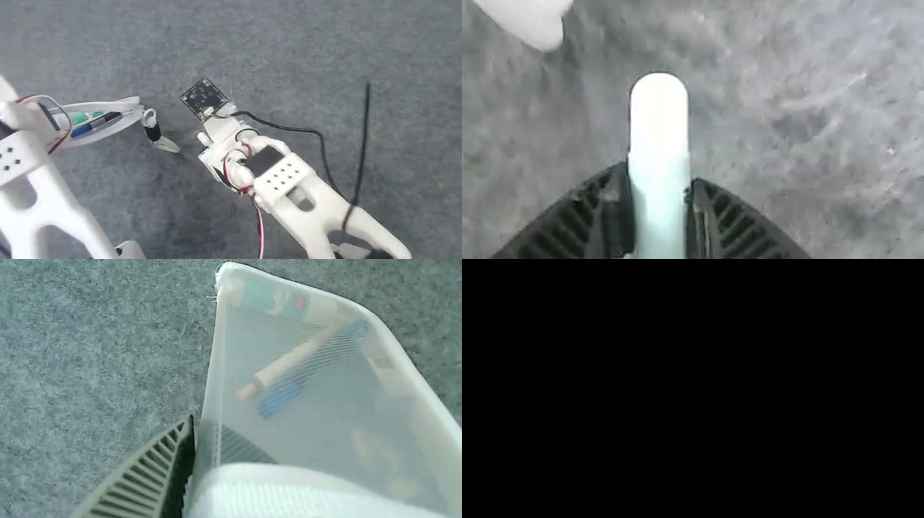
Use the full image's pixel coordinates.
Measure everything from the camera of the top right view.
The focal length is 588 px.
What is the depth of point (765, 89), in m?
0.185
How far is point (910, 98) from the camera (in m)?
0.187
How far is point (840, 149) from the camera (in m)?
0.183
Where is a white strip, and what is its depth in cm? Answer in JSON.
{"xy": [657, 120], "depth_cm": 13.3}
